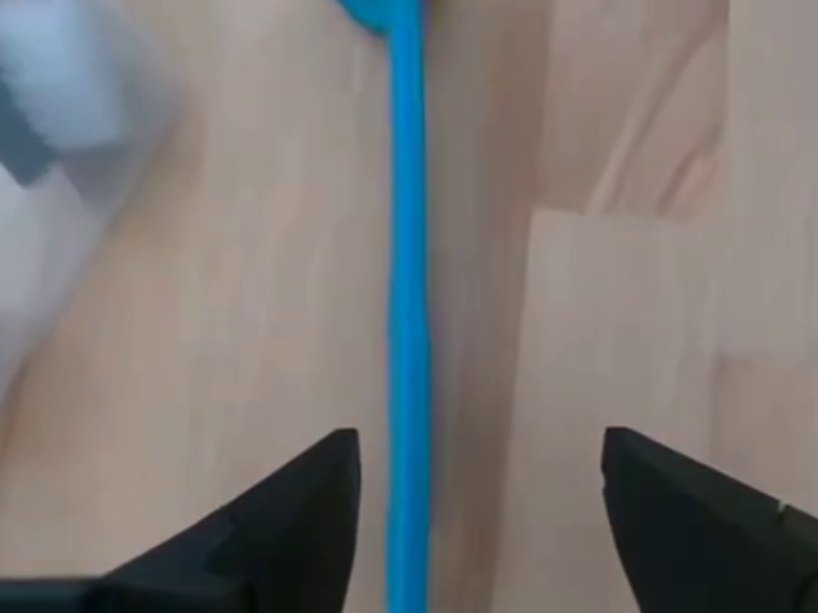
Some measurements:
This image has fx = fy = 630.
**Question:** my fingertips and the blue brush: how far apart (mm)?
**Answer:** 52 millimeters

